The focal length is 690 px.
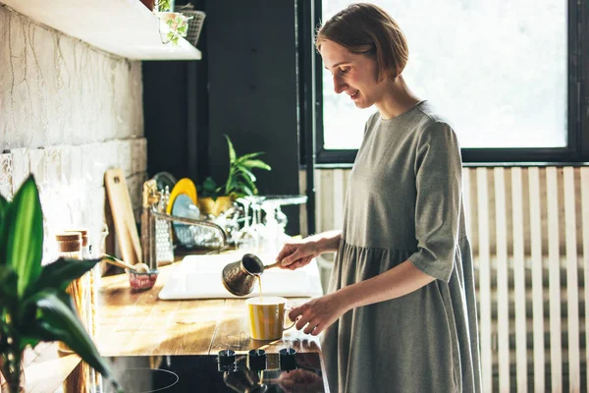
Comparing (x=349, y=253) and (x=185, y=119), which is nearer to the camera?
(x=349, y=253)

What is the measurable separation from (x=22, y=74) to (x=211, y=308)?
2.29 feet

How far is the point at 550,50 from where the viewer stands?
3059mm

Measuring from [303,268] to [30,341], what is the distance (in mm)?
1446

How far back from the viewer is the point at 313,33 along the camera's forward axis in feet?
9.62

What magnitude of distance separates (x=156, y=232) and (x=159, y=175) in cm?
59

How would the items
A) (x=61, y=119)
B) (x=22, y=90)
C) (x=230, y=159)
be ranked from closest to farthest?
(x=22, y=90) → (x=61, y=119) → (x=230, y=159)

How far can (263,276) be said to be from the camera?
6.91ft

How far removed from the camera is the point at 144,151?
9.16 feet

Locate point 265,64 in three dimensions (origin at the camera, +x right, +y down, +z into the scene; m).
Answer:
(-0.12, -0.53, 2.73)

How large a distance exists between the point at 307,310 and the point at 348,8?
660 millimetres

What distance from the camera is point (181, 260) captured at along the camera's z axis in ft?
7.47

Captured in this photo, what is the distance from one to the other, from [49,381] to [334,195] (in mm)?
1965

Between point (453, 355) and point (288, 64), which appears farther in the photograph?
point (288, 64)

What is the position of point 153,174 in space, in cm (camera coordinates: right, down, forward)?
(-58, -9, 284)

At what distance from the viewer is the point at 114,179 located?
2256mm

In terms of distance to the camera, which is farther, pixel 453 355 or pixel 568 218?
pixel 568 218

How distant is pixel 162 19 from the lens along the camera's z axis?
1844 millimetres

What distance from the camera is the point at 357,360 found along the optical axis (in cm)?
153

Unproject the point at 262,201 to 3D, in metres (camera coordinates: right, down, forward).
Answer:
(-0.11, 0.02, 2.45)

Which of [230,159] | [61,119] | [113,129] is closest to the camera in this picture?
[61,119]

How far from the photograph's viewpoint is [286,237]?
244 centimetres

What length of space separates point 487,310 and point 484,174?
23.6 inches
